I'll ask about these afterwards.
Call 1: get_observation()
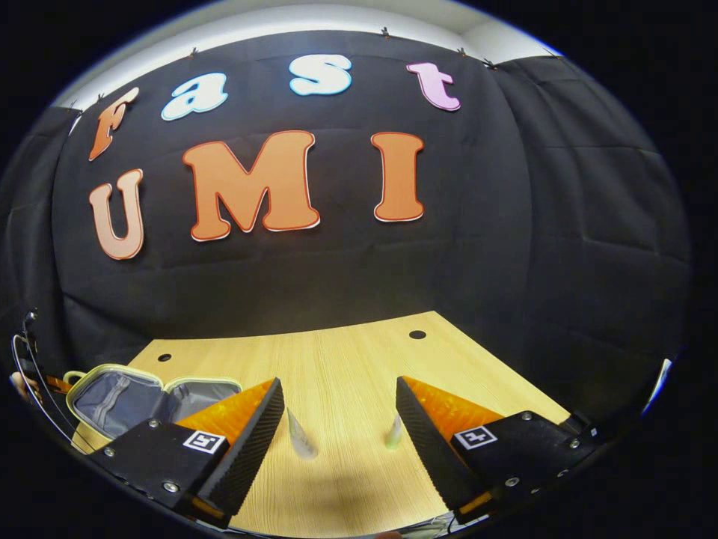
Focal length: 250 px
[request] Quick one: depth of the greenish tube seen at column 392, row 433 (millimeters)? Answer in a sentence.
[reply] The camera is 335 mm from the greenish tube seen at column 392, row 433.
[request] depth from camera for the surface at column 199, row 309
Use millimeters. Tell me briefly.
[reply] Somewhere near 629 mm.
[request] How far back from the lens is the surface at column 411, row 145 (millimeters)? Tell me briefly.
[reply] About 616 mm.
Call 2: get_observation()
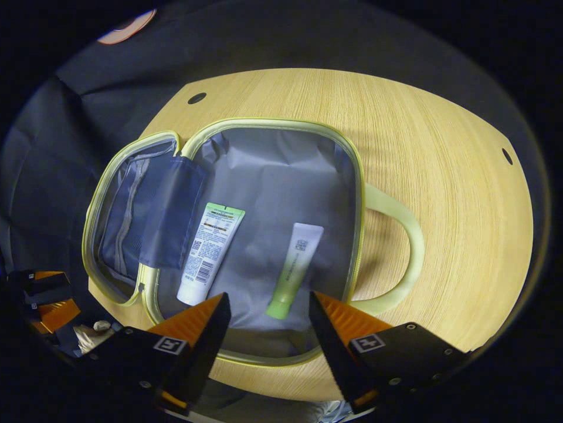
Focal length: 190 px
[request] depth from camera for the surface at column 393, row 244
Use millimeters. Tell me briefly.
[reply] Roughly 214 mm from the viewpoint.
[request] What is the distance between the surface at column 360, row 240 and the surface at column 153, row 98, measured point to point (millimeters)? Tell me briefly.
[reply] roughly 755 mm
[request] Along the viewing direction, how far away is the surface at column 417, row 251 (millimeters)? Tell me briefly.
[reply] 129 mm, roughly.
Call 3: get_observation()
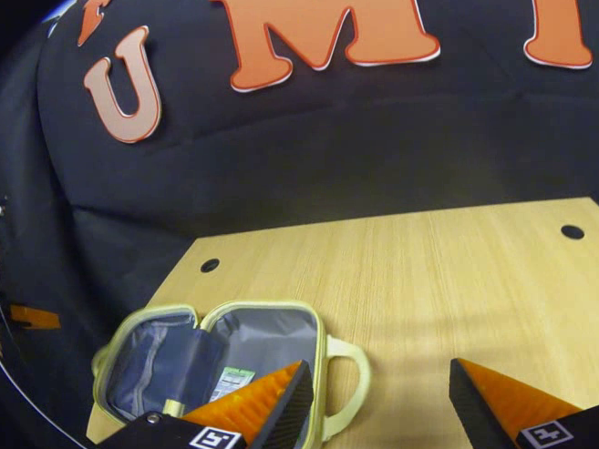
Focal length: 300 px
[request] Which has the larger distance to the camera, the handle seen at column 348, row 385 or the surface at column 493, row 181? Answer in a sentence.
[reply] It's the surface at column 493, row 181.
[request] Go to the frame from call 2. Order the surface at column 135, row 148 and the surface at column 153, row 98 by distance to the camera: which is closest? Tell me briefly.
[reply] The surface at column 135, row 148, I think.
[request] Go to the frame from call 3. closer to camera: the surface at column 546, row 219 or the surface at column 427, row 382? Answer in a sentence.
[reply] The surface at column 427, row 382 is the nearer one.
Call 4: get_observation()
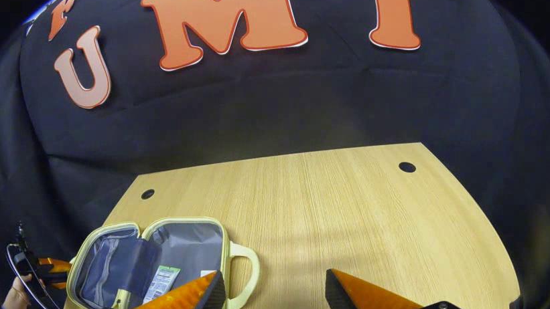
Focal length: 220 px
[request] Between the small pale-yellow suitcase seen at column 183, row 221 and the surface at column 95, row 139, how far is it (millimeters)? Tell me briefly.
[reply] Just about 546 mm.
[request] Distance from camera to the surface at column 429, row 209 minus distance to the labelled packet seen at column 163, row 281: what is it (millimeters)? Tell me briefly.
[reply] Something like 108 mm.
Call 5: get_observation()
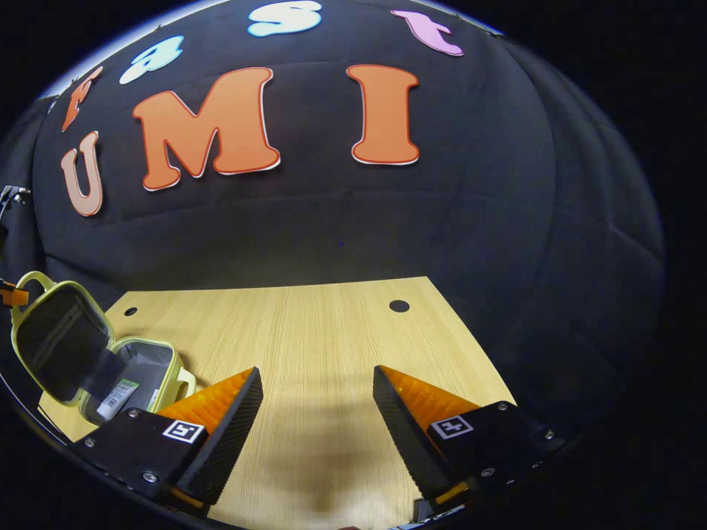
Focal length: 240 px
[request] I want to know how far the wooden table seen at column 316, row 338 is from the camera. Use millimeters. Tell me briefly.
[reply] Roughly 493 mm from the viewpoint.
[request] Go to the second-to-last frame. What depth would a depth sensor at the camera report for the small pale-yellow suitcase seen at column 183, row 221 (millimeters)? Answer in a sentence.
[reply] I'd say 418 mm.
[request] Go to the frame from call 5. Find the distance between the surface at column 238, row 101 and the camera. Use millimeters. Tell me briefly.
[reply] Roughly 343 mm from the viewpoint.
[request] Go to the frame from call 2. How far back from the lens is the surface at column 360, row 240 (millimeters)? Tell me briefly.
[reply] 143 mm, roughly.
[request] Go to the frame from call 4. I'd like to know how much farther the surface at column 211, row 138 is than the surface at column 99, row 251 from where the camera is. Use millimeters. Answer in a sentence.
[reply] The gap is 277 mm.
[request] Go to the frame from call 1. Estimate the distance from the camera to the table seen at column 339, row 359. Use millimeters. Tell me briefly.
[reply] Depth: 594 mm.
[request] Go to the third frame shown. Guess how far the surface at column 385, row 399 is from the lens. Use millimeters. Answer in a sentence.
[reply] It's 305 mm away.
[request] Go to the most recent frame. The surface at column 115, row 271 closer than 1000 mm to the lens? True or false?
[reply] True.
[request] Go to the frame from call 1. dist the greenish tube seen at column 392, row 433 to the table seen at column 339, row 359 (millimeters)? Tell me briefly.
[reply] 291 mm
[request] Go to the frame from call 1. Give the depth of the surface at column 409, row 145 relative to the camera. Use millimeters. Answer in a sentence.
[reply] Its depth is about 614 mm.
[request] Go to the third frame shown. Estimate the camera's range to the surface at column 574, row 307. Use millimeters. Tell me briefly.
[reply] Depth: 288 mm.
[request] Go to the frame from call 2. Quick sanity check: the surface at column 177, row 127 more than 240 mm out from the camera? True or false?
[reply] True.
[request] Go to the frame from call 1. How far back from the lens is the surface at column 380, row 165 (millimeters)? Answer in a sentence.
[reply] I'd say 620 mm.
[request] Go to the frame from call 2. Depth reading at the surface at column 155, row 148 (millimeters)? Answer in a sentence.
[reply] The camera is 254 mm from the surface at column 155, row 148.
